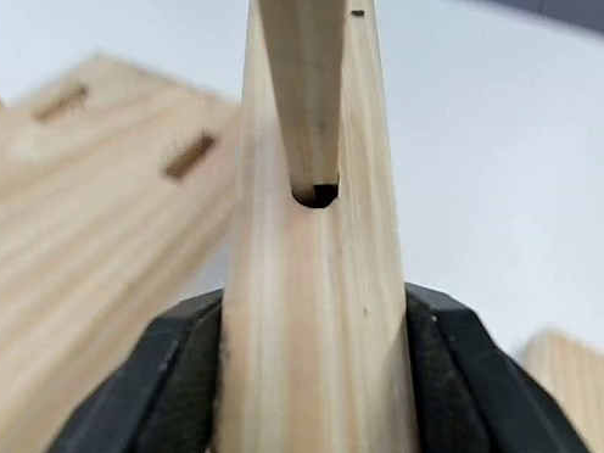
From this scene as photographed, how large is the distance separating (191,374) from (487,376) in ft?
0.17

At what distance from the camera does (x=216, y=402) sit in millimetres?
77

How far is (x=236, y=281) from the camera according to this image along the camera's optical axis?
0.287 ft

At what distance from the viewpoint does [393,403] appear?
0.233ft

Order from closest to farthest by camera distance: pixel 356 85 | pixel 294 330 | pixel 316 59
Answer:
pixel 316 59, pixel 294 330, pixel 356 85

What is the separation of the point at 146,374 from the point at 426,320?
52 mm

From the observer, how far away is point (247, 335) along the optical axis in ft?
0.26

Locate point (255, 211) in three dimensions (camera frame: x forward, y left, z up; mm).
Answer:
(95, 12, 4)

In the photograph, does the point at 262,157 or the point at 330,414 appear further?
the point at 262,157

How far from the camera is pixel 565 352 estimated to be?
0.13m

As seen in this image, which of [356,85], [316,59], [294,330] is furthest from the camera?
[356,85]

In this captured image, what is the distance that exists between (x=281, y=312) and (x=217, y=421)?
0.03m

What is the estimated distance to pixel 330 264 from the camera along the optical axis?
0.276ft

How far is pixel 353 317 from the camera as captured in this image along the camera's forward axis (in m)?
0.08

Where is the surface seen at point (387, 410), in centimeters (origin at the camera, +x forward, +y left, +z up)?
(7.0, -1.7, -3.7)

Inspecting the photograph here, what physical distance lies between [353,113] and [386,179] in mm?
24

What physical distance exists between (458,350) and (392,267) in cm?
2.8

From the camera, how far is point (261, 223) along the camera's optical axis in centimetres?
9.2

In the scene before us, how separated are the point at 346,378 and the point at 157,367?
0.04 meters

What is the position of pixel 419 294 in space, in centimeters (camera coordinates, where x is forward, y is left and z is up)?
(8.1, -2.7, -1.5)

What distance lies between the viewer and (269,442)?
0.07 m

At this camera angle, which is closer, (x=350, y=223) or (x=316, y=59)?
(x=316, y=59)

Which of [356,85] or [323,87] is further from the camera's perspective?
[356,85]
